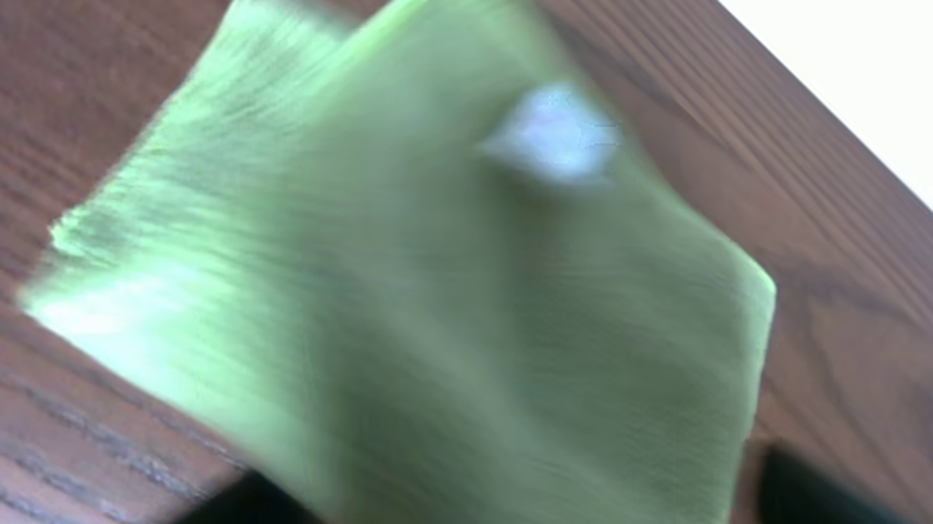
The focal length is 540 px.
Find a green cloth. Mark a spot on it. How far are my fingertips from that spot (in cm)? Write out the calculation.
Where the fingertips would meet: at (514, 468), depth ≈ 9.5 cm
Green cloth: at (466, 342), depth ≈ 16.4 cm
Ahead = object depth − fingertip depth = 16.4 − 9.5 = 6.9 cm
Right of the fingertips ≈ -1.5 cm
Down from the fingertips ≈ -1.4 cm
Straight-line distance = √(ahead² + right² + down²) = √(6.9² + (-1.5)² + (-1.4)²) = 7.2 cm
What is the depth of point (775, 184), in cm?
23.7
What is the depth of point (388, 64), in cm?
17.4
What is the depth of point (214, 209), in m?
0.144
